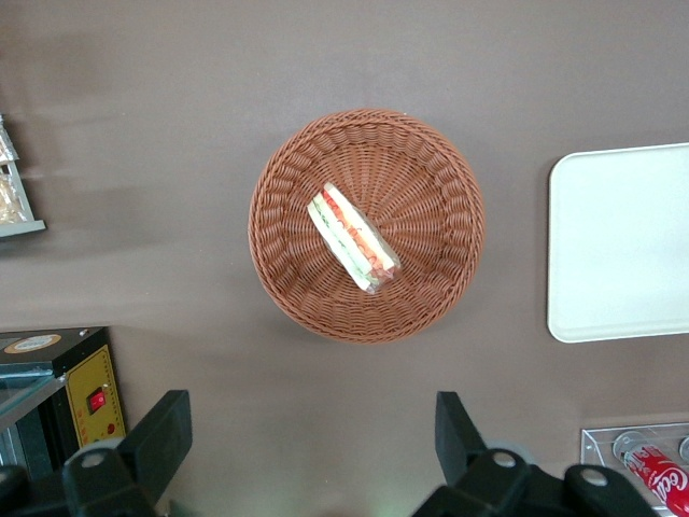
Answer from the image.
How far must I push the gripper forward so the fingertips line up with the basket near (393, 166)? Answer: 40.8 cm
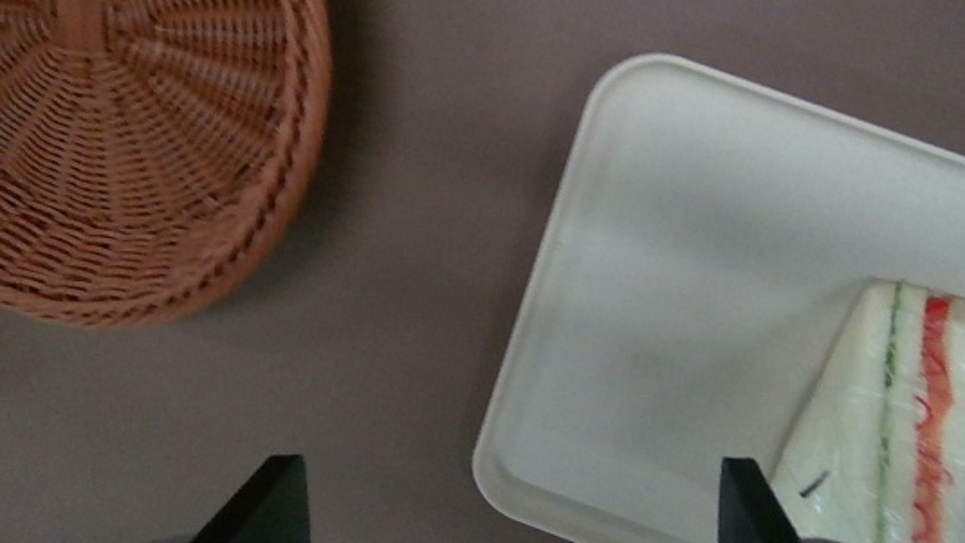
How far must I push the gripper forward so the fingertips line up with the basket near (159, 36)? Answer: 20.2 cm
